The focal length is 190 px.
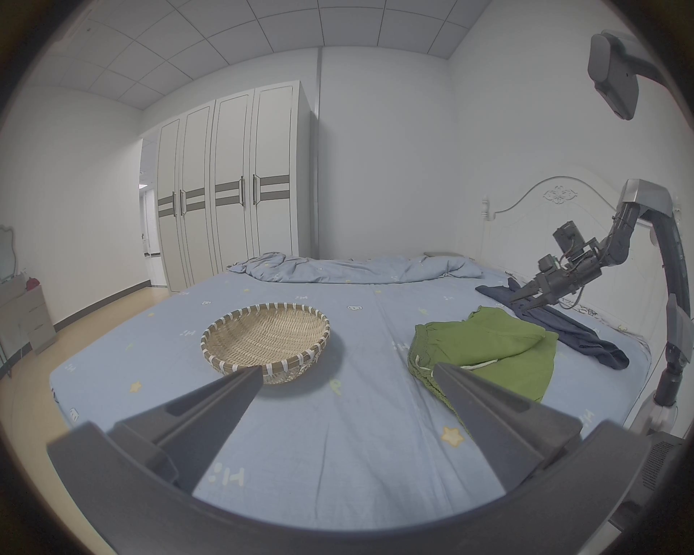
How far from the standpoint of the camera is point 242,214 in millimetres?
1338

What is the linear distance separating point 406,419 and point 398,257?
3.499 feet

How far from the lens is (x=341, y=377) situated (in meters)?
0.34

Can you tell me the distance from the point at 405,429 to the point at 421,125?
2.34m

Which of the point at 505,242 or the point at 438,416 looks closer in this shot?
the point at 438,416

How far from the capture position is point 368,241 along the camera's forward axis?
1.90 m

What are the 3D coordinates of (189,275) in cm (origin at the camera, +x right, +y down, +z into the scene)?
(-155.8, -2.4, 149.1)

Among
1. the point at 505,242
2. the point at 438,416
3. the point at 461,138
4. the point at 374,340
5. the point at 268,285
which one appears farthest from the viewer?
the point at 461,138

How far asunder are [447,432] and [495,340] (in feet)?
0.97

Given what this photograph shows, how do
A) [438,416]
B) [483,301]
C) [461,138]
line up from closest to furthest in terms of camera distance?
1. [438,416]
2. [483,301]
3. [461,138]

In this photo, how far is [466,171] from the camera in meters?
1.54

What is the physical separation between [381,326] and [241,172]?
153.2 cm

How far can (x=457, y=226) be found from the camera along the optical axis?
1.83 m

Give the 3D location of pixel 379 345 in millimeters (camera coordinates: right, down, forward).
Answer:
(78, 168, 441)

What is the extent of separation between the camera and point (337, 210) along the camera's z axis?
1.82 meters

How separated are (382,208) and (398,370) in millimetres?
1723

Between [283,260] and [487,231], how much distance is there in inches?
61.97

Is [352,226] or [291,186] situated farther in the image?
[352,226]

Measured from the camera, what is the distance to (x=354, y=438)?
0.22 meters

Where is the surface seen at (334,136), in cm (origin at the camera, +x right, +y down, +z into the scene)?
(-13.5, -141.3, 160.3)

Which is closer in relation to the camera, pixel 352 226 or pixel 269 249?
pixel 269 249

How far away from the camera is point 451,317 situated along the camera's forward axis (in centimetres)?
56.6

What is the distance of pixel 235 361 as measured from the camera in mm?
335
